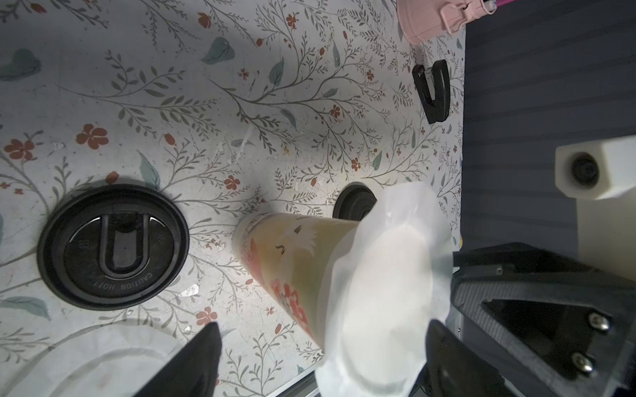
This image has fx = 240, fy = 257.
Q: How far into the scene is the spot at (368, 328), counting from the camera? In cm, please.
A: It's roughly 11.8 centimetres from the lens.
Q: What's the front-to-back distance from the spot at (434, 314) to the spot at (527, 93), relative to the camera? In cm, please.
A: Roughly 36.6 centimetres farther from the camera.
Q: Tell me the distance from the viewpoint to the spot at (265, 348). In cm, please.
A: Estimated at 28.0 centimetres.
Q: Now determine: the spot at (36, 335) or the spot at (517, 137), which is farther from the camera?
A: The spot at (517, 137) is farther.
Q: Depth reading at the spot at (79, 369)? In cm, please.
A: 18.2 centimetres.
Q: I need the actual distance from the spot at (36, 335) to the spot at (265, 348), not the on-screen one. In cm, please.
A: ~18.7 centimetres
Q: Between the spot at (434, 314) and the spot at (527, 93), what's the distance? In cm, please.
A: approx 59.5 centimetres
